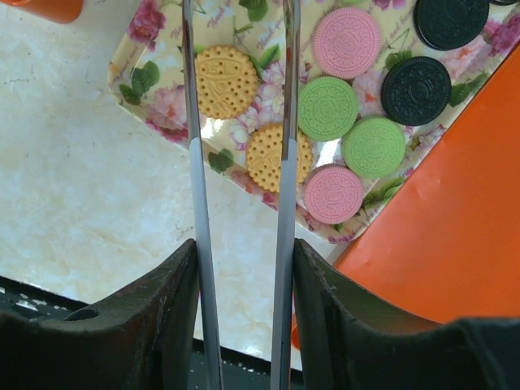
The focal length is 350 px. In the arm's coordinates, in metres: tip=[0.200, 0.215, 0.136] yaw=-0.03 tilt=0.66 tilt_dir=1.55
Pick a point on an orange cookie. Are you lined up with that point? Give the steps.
Orange cookie: pixel (227, 73)
Going straight down, the gripper lands at: (250, 194)
Error right in the image ~ -0.017 m
Error up in the image ~ 0.084 m
Image right, in the arm's axes = (cos(yaw), sin(yaw)) = (cos(-0.03), sin(-0.03)) = (1.000, -0.030)
Image up, in the arm's axes = (-sin(yaw), cos(yaw)) = (0.030, 1.000)
Move = error right * image right + error up * image up = -0.017 * (1.000, -0.030) + 0.084 * (0.030, 1.000) = (-0.014, 0.085) m
Goal = tip + move = (0.200, 0.215) + (-0.014, 0.085) = (0.186, 0.300) m
Distance to move = sqrt((-0.014)**2 + 0.085**2) = 0.086 m
Lined up (within 0.02 m)? 0.086 >= 0.02, so no
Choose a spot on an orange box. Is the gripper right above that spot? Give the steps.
Orange box: pixel (480, 244)
Going straight down, the gripper lands at: (250, 194)
Error right in the image ~ 0.186 m
Error up in the image ~ -0.042 m
Image right, in the arm's axes = (cos(yaw), sin(yaw)) = (cos(-0.03), sin(-0.03)) = (1.000, -0.030)
Image up, in the arm's axes = (-sin(yaw), cos(yaw)) = (0.030, 1.000)
Move = error right * image right + error up * image up = 0.186 * (1.000, -0.030) + (-0.042) * (0.030, 1.000) = (0.185, -0.048) m
Goal = tip + move = (0.200, 0.215) + (0.185, -0.048) = (0.385, 0.167) m
Distance to move = sqrt(0.185**2 + (-0.048)**2) = 0.191 m
Lined up (within 0.02 m)? 0.191 >= 0.02, so no
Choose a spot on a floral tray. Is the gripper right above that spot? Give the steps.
Floral tray: pixel (145, 69)
Going straight down, the gripper lands at: (250, 194)
Error right in the image ~ -0.074 m
Error up in the image ~ 0.087 m
Image right, in the arm's axes = (cos(yaw), sin(yaw)) = (cos(-0.03), sin(-0.03)) = (1.000, -0.030)
Image up, in the arm's axes = (-sin(yaw), cos(yaw)) = (0.030, 1.000)
Move = error right * image right + error up * image up = -0.074 * (1.000, -0.030) + 0.087 * (0.030, 1.000) = (-0.071, 0.089) m
Goal = tip + move = (0.200, 0.215) + (-0.071, 0.089) = (0.129, 0.304) m
Distance to move = sqrt((-0.071)**2 + 0.089**2) = 0.114 m
Lined up (within 0.02 m)? 0.114 >= 0.02, so no
